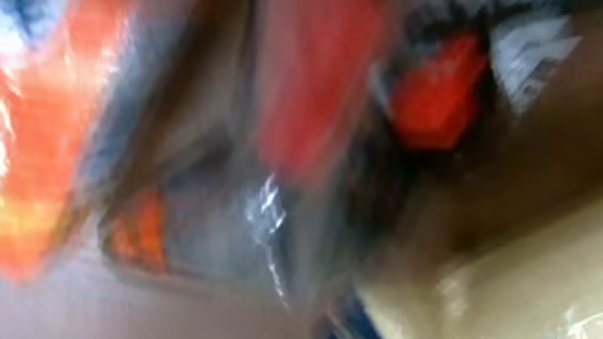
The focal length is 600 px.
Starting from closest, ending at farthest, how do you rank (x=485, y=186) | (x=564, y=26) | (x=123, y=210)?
(x=564, y=26)
(x=485, y=186)
(x=123, y=210)

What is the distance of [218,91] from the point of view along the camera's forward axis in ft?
0.41

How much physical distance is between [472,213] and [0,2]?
9.6 centimetres

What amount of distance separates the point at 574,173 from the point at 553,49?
0.078 feet

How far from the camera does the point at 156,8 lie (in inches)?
4.04

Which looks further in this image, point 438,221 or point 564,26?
point 438,221

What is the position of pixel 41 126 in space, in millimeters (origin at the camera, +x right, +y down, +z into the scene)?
(-49, -8, 113)

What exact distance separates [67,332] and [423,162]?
12.1 cm

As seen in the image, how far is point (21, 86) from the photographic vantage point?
0.11m

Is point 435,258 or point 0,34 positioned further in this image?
point 435,258

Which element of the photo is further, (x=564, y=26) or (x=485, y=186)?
(x=485, y=186)

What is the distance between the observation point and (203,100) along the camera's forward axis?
0.422ft

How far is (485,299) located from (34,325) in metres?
0.13

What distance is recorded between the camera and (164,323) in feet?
0.53

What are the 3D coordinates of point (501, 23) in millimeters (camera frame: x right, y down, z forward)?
(33, -24, 98)

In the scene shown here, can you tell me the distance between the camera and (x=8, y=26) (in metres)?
0.10

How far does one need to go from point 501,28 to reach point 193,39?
2.38 inches

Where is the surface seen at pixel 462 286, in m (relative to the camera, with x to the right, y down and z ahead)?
(0.032, 0.023, 0.120)

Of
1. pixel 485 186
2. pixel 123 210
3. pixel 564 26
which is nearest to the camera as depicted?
pixel 564 26

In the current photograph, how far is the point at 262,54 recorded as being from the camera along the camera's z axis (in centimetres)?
11.0

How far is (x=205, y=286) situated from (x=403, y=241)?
2.05 inches

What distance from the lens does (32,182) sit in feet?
0.40

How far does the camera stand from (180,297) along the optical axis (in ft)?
0.51
